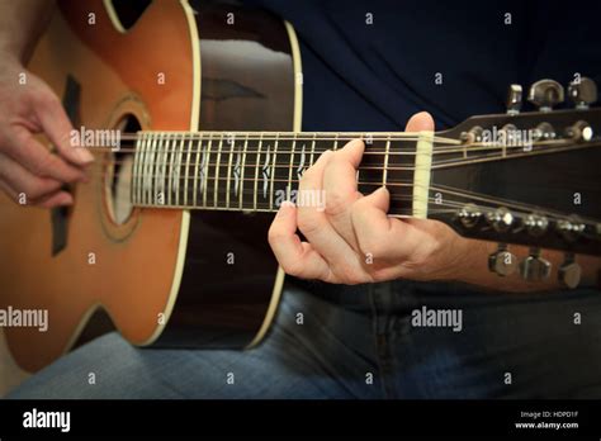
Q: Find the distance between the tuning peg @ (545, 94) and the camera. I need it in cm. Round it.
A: The tuning peg @ (545, 94) sits about 73 centimetres away.
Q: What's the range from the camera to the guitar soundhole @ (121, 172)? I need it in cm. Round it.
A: 97 centimetres.
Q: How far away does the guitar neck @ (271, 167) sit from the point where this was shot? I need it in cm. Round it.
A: I'd say 86 centimetres.
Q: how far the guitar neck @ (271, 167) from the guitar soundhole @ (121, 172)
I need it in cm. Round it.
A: Approximately 17 centimetres.
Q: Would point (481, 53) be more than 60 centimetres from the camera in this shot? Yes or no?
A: Yes
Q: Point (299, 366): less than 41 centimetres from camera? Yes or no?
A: No
